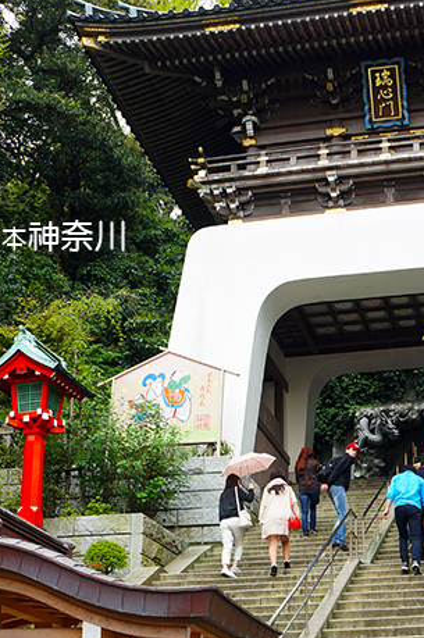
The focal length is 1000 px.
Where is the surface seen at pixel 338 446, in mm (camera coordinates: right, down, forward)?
(3743, 3772, 29280)

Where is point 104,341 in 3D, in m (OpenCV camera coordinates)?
(-2.62, 0.59, 25.06)

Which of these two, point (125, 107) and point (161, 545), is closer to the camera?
point (161, 545)

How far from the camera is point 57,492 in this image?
15.2m

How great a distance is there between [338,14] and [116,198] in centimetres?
1338

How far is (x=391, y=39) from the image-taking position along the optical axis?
1859 cm

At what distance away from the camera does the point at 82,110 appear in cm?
2998

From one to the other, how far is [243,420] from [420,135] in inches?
240

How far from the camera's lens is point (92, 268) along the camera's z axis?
90.8ft

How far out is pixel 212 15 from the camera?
18170 mm

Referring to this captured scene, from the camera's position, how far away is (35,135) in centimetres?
2975

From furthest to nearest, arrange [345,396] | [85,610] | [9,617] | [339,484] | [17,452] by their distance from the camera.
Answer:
[345,396] → [17,452] → [339,484] → [9,617] → [85,610]

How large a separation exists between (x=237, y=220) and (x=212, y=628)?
14.9 meters

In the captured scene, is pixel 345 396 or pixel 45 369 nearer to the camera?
pixel 45 369

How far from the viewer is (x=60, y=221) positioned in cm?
3002

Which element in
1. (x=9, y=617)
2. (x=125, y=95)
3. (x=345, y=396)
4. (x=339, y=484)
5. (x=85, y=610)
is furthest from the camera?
(x=345, y=396)

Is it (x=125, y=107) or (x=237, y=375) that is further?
(x=125, y=107)

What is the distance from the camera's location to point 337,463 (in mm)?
13320

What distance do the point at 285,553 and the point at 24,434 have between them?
4327 mm

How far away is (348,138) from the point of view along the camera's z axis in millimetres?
19322

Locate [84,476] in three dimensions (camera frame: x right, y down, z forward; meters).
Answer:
(-1.94, 2.38, 15.14)

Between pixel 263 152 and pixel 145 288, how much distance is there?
925cm

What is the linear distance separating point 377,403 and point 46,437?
1602 cm
